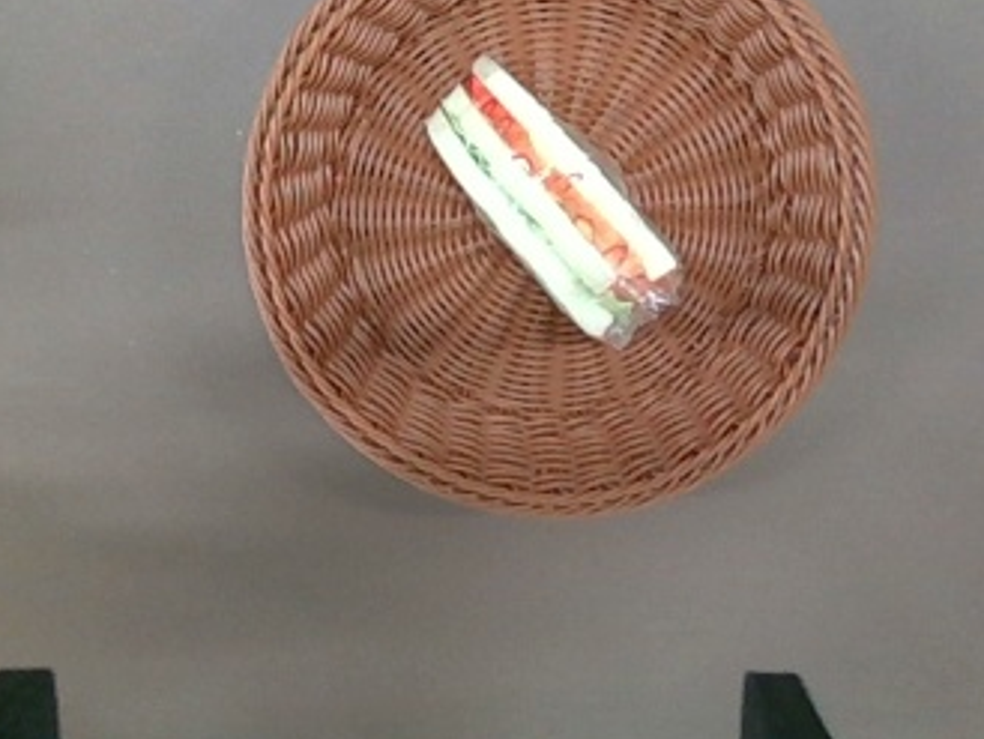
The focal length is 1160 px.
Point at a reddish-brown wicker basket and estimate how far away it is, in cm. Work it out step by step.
Location: (644, 25)
Edges: (246, 201), (871, 201)
Apparent size = 871 − 246 = 625 px
True size ≈ 28.9 cm
Depth = focal length × true size / apparent size = 1160 × 28.9 / 625 = 53.6 cm
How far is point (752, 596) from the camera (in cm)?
64.0
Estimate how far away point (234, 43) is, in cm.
57.7
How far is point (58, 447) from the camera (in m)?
0.623
